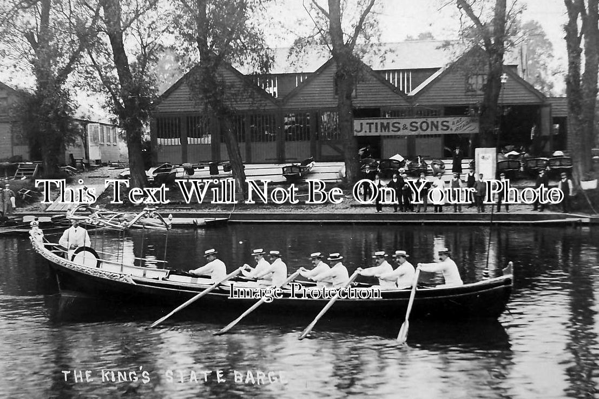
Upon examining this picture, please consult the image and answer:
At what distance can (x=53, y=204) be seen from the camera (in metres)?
38.8

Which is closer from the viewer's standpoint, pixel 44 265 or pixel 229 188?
pixel 44 265

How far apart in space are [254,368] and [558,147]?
4075 centimetres

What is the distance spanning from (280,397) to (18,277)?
13.7m

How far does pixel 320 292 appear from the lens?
16.0 metres

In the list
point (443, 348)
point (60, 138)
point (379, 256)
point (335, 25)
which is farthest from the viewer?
point (60, 138)

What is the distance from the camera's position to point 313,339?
1483 centimetres

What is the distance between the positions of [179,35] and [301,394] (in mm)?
27650

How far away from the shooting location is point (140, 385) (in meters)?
12.2

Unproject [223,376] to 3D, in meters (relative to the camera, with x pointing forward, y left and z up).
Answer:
(12.62, 1.47, -3.43)

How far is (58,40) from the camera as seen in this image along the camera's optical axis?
116ft

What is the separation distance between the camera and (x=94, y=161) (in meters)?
56.1

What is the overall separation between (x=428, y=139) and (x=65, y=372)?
35679mm

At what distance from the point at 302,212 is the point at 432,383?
23.4 metres

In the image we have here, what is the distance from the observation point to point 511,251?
24797 mm

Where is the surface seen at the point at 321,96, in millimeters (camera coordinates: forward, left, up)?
(46312, -1574, 7315)

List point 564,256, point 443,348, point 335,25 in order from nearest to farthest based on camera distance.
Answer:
point 443,348 < point 564,256 < point 335,25

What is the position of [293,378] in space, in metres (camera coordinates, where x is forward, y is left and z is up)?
(12.43, 0.11, -3.42)

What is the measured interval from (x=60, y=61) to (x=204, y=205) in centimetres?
1132

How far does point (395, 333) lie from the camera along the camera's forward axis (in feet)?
49.3

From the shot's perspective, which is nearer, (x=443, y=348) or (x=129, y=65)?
(x=443, y=348)

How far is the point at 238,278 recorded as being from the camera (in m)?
17.2

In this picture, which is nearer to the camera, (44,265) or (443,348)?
(443,348)
